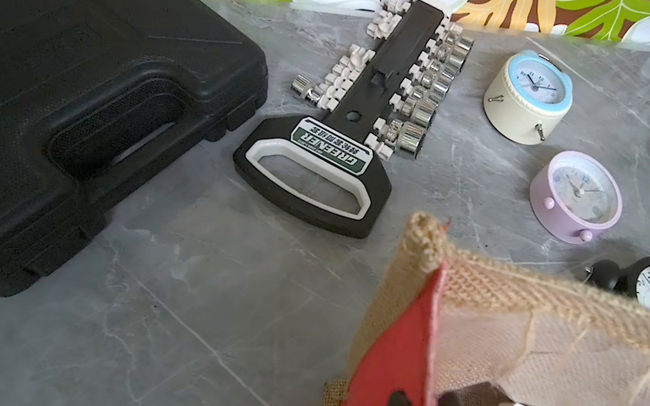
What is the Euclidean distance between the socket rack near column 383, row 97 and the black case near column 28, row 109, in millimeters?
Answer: Approximately 264 mm.
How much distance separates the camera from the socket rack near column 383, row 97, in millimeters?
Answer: About 406 mm from the camera.
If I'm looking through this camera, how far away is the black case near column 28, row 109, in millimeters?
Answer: The depth is 307 mm.
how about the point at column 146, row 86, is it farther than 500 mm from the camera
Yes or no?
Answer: No
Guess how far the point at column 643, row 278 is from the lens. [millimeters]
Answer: I'd say 312 mm.
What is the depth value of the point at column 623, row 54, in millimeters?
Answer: Its depth is about 510 mm.
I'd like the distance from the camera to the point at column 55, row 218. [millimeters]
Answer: Around 291 mm.
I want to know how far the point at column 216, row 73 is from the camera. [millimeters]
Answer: It's 335 mm away.
